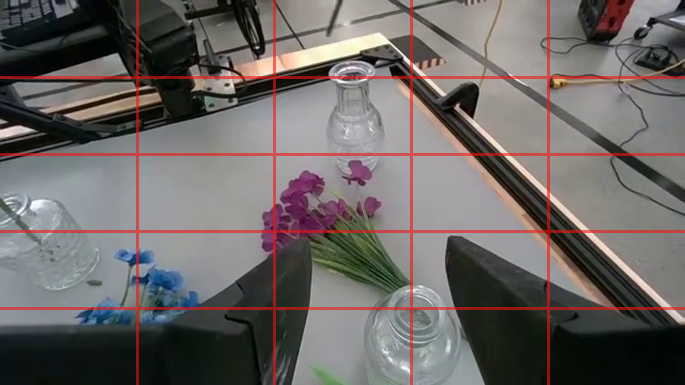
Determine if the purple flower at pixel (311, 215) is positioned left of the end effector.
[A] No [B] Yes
B
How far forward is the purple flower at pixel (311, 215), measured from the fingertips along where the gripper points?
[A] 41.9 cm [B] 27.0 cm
B
